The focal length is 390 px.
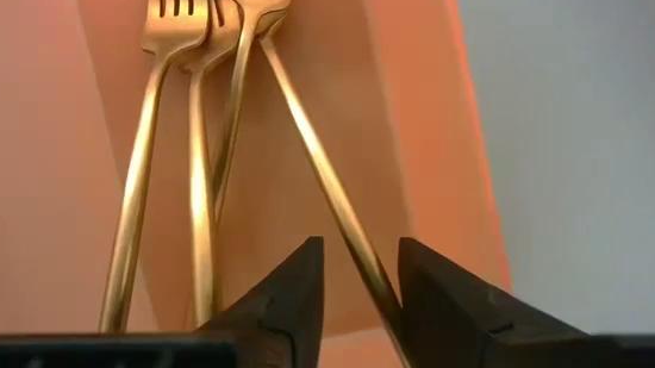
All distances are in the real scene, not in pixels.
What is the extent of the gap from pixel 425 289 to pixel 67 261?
0.465 ft

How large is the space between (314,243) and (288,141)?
0.060 meters

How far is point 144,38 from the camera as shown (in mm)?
135

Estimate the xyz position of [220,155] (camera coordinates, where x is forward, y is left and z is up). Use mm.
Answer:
(145, 40, 11)

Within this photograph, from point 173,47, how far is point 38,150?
0.228 feet

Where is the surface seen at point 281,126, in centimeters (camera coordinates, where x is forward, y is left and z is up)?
(14.9, 1.8, 2.2)

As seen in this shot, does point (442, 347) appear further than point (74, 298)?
No

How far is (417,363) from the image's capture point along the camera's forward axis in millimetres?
90

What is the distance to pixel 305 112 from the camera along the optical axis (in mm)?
146

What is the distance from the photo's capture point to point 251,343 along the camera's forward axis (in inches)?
1.44

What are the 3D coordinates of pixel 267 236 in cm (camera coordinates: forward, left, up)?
(15.2, 2.4, -2.1)

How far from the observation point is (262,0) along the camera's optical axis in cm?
13.4

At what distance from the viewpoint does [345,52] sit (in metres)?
0.147

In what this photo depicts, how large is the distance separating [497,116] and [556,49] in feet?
0.110

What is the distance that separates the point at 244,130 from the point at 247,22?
3.9cm

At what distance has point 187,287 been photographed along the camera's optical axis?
0.498 feet

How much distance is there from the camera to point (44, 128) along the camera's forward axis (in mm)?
148

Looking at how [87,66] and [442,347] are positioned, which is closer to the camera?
[442,347]

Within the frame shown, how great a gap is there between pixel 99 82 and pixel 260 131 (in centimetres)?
6.4

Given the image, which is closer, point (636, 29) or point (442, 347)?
point (442, 347)

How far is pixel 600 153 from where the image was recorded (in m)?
0.147
